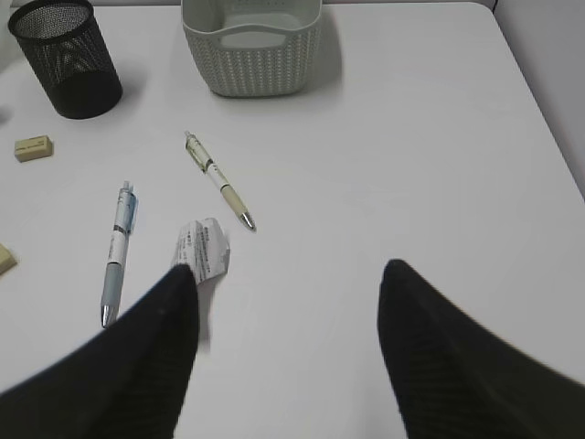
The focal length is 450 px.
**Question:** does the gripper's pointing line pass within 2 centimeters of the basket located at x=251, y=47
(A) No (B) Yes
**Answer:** A

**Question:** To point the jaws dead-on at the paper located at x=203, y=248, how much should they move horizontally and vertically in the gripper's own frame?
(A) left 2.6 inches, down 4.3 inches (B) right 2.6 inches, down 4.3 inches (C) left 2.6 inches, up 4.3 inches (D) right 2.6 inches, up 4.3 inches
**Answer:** A

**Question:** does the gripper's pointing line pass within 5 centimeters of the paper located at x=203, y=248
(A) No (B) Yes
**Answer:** A

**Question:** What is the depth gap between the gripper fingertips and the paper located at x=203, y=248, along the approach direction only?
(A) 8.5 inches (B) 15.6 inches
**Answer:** A

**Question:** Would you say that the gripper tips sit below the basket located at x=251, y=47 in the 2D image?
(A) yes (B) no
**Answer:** A

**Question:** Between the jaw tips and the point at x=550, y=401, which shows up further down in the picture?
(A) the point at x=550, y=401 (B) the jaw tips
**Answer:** A

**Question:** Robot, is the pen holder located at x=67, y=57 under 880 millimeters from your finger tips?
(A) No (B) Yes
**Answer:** B

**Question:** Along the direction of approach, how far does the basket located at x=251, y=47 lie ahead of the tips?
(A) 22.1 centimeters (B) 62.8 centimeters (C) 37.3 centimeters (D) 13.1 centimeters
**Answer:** C

